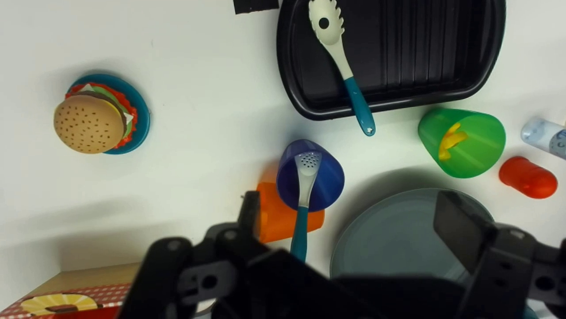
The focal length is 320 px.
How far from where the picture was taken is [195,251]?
11.4 centimetres

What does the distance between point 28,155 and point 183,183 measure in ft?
0.63

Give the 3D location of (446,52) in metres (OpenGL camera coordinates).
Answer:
(0.197, 0.131, -0.395)

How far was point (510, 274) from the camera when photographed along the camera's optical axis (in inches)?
3.48

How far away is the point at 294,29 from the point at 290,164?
0.512 feet

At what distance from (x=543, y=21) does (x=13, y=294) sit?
82.0cm

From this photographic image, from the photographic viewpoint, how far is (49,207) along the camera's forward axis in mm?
441

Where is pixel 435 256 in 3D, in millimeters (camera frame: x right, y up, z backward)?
(241, -153, -517)

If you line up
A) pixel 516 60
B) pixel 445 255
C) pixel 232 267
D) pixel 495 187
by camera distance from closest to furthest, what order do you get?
pixel 232 267 < pixel 516 60 < pixel 495 187 < pixel 445 255

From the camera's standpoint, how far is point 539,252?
11.1 centimetres

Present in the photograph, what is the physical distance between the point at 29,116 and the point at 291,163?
1.056 feet

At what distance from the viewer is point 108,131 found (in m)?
0.34

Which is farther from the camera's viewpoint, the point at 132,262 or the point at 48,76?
the point at 132,262

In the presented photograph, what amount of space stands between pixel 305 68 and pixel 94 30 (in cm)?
24.1

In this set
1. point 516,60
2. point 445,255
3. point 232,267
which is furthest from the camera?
point 445,255

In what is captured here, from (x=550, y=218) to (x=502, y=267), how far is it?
55.2cm

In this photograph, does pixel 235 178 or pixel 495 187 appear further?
pixel 495 187

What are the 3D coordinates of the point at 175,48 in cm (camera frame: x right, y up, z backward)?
(-12.6, 12.9, -37.5)

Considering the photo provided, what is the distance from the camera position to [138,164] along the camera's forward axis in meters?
0.42

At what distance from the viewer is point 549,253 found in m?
0.11

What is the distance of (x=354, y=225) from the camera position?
1.516 feet

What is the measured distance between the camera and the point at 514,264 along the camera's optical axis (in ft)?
0.30
